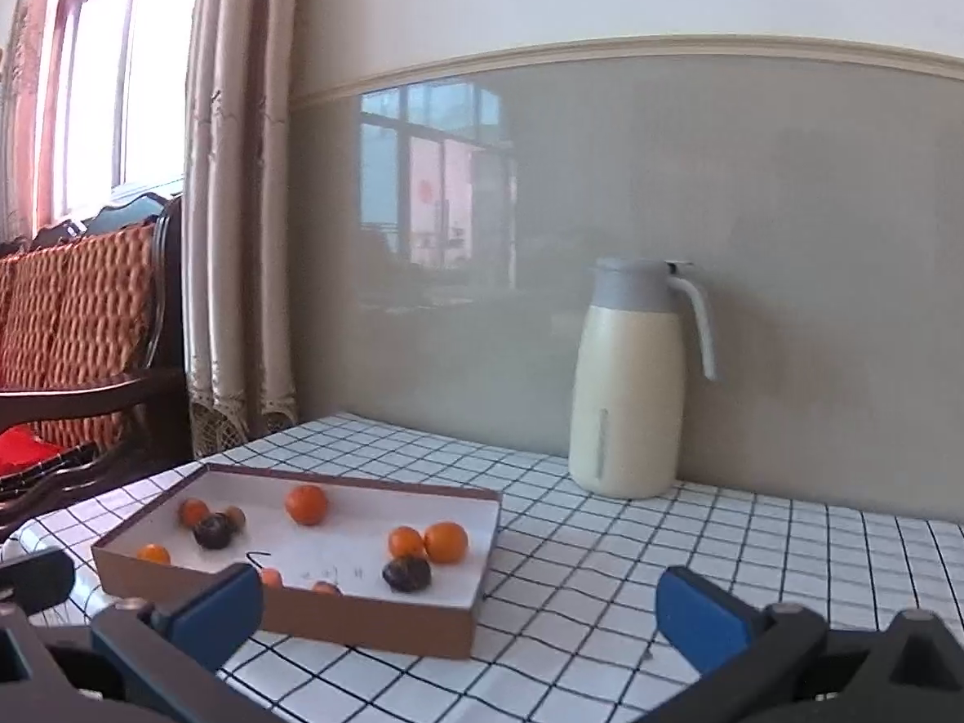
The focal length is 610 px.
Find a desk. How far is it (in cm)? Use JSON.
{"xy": [763, 550], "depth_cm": 56.5}
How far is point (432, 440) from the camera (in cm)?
88.7
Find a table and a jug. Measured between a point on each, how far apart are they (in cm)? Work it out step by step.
Table: pixel (804, 566), depth ≈ 52.7 cm
Jug: pixel (628, 382), depth ≈ 65.8 cm
Offset in the image plane ≈ 24.4 cm
Depth offset = 65.8 - 52.7 = 13.1 cm
Total distance = √(offset in the image plane² + depth offset²) = √(24.4² + 13.1²) = 27.7 cm
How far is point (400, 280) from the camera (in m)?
0.93
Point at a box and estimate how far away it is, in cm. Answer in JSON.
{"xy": [396, 627], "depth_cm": 41.7}
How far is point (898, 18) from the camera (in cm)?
47.1
